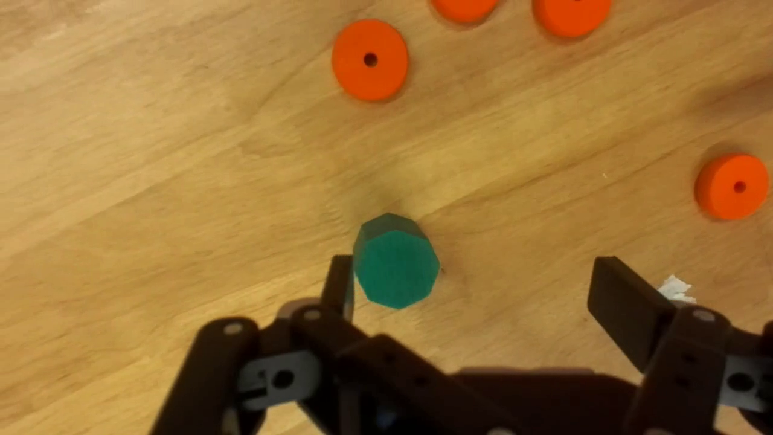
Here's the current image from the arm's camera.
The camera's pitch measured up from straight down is 13 degrees.
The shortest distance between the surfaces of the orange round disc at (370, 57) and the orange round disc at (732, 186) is 17.4 centimetres.
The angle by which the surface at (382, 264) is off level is 1 degree.
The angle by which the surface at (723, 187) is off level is 1 degree.
